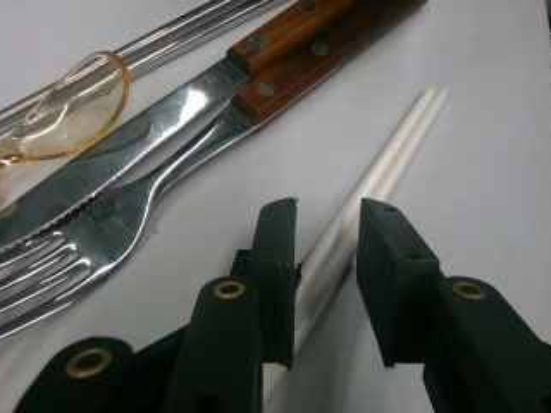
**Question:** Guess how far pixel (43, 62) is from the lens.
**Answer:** Somewhere near 14.0 cm.

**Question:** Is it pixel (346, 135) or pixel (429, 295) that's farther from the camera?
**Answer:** The more distant is pixel (346, 135).

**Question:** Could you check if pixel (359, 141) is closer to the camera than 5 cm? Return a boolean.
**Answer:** false

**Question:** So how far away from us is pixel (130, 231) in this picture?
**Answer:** Roughly 11.1 cm.

